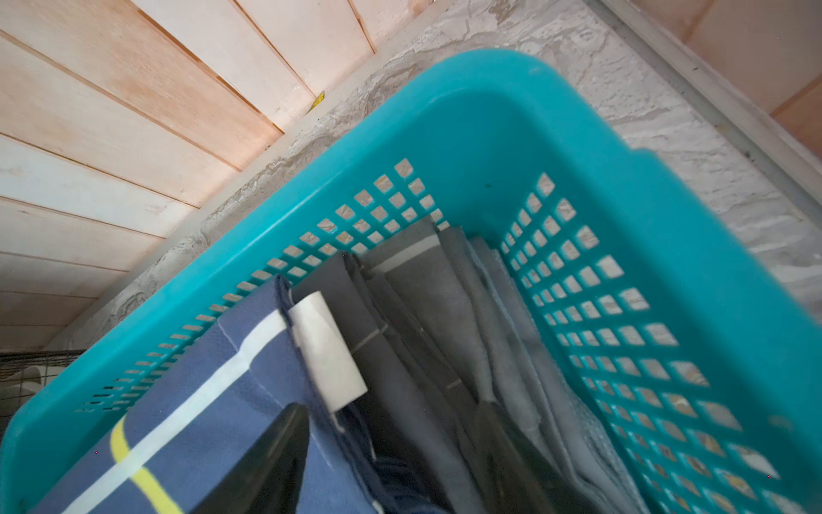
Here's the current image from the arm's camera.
[INFO] closer: the grey cloth at (592, 466) or the teal basket at (686, 348): the teal basket
